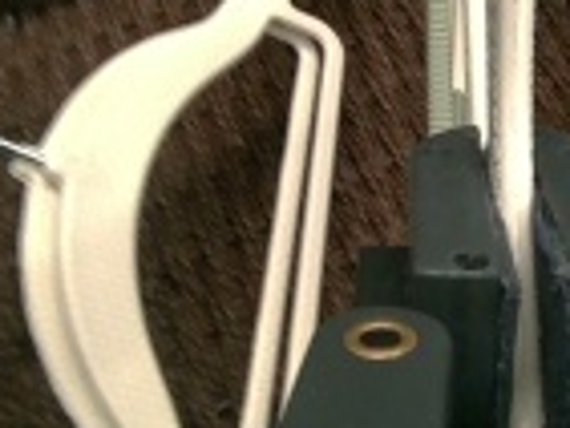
What distance separates pixel (x=337, y=14) from pixel (x=99, y=304) (mm)?
Answer: 169
Between pixel (x=123, y=393) and pixel (x=361, y=329), which is nearer the lens?
Answer: pixel (x=361, y=329)
What's the depth to pixel (x=353, y=58) (mm)?
Answer: 327
Checking: how far is pixel (x=337, y=14) from my camera right now (mm)?
Answer: 338
How far would I have to move to get from pixel (x=345, y=421) to pixel (x=353, y=58) in a straight line (mm)?
Answer: 273
How far back from the lens is pixel (x=345, y=421) (mm)?
Answer: 65
Report the depth value at pixel (x=99, y=304). Answer in mm.
Answer: 216
Along the viewing direction, how far away is pixel (x=220, y=325) (mm)?
Answer: 285
